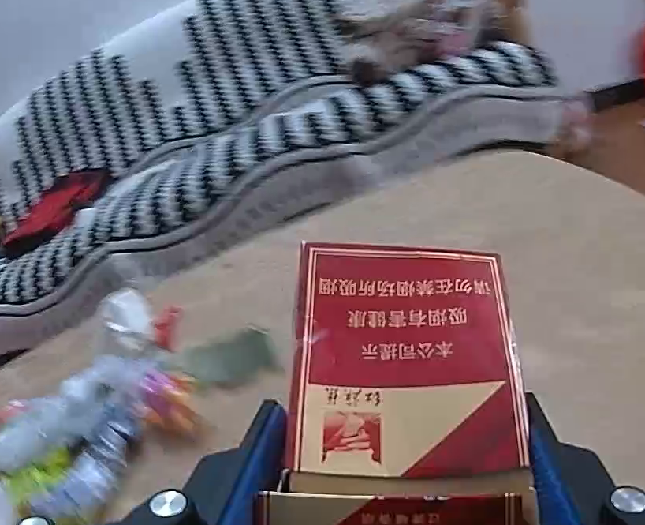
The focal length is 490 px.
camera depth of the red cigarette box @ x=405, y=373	0.109 meters
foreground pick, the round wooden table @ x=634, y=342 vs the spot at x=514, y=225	the round wooden table @ x=634, y=342
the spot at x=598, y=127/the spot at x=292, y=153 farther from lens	the spot at x=598, y=127
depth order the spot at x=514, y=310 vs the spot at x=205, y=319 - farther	the spot at x=205, y=319
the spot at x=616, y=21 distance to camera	1.620 meters
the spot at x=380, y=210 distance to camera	0.569 meters
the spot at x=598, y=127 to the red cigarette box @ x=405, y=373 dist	2.000 meters
